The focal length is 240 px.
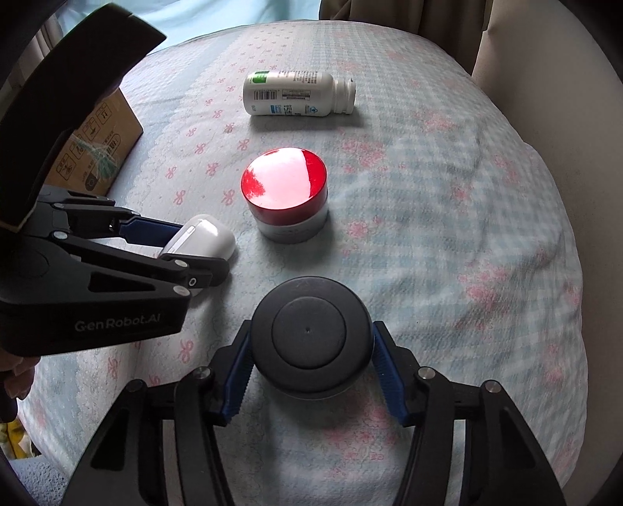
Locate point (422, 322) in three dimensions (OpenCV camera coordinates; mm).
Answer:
(66, 33, 129)

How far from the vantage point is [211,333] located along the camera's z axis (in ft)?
0.443

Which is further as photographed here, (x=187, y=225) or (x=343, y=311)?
(x=187, y=225)

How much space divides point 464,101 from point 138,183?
424mm

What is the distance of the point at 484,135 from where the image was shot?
19.2cm

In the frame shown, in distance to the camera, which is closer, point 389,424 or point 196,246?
point 389,424

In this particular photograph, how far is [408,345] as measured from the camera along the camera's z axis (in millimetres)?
124

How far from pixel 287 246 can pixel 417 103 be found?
23.1cm

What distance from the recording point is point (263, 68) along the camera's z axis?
0.837ft

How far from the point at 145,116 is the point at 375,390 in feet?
1.385

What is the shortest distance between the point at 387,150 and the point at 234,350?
192 millimetres

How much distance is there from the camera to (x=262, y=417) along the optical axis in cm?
11.2

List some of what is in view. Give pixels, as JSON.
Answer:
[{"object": "cardboard box", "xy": [97, 152]}]

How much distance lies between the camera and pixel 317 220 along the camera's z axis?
148 millimetres

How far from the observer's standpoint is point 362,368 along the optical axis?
8.3 centimetres

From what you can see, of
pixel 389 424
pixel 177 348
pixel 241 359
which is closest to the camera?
pixel 241 359

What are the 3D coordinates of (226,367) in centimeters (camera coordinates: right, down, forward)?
(-3.0, 3.6, 7.6)

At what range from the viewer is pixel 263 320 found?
0.094 m
